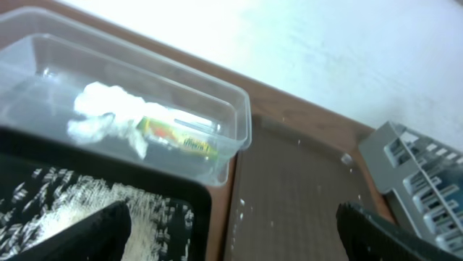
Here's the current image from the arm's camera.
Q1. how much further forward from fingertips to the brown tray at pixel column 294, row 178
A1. about 28.3 cm

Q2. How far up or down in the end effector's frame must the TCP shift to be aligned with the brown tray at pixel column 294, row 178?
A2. 20.0 cm down

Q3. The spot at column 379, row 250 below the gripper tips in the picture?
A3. yes

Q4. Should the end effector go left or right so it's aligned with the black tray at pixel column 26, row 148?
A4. left

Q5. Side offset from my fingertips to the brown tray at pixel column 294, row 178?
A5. 11.4 cm to the right

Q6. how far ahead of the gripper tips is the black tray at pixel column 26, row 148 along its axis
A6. about 15.5 cm

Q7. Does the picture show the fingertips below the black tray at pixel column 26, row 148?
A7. yes

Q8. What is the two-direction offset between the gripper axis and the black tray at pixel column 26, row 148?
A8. 23.3 cm to the left, 6.1 cm down

